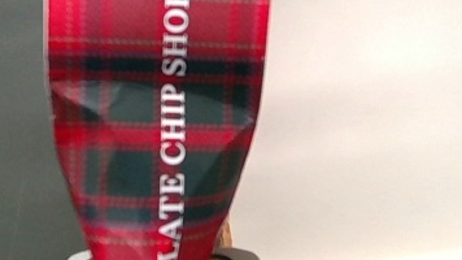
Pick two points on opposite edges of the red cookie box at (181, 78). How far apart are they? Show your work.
Actual size ≈ 3.5 cm
Edges: (49, 75), (263, 81)
Apparent size = sqrt((263 - 49)^2 + (81 - 75)^2) = 214 px
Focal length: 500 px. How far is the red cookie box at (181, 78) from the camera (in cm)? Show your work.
Depth = focal length * actual size / apparent size = 500 * 3.5 / 214 = 8.2 cm
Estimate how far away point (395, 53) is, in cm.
32.8
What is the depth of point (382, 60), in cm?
32.9
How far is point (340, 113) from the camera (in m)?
0.335
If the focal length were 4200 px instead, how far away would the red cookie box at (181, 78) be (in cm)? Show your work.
Depth = focal length * actual size / apparent size = 4200 * 3.5 / 214 = 68.7 cm
